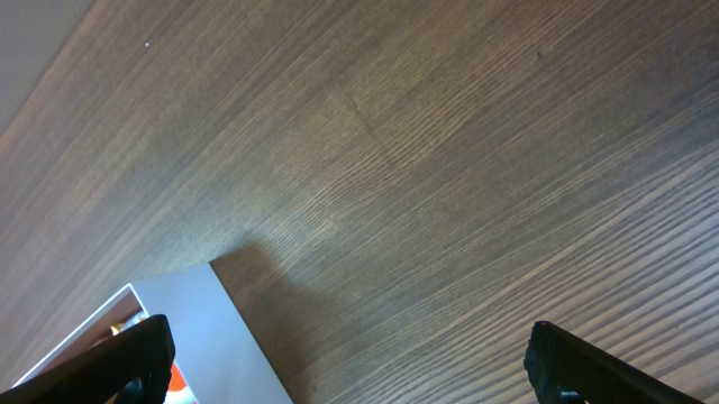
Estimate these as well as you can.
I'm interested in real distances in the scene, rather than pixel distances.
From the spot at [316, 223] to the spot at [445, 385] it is 0.18 m.
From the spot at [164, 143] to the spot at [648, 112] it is 0.43 m.
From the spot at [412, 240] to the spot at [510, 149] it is 0.11 m.
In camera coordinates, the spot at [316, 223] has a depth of 0.33 m.
